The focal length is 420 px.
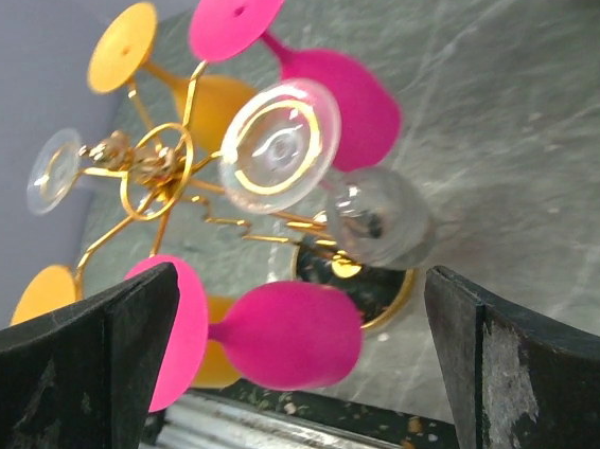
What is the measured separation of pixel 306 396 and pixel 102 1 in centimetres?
92.1

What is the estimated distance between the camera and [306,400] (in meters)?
0.496

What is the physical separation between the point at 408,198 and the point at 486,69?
0.977 feet

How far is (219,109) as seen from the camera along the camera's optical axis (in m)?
0.365

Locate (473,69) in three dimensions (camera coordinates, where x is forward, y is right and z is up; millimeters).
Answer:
(483, 206, 185)

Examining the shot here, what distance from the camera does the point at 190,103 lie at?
262 mm

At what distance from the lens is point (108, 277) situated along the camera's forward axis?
778mm

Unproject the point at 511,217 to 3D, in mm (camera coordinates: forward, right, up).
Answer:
(414, 216, 7)

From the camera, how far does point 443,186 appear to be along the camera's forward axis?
46.4 centimetres

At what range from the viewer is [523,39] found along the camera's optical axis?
1.504 ft

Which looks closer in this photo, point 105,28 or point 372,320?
point 372,320

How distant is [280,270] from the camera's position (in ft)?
1.840

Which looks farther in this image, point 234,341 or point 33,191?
point 33,191

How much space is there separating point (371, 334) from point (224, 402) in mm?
233

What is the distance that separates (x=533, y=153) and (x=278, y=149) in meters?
0.336

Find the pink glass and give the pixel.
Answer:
[288,335]

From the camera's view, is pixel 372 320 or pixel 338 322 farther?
pixel 372 320

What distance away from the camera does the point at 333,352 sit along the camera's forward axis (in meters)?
0.284
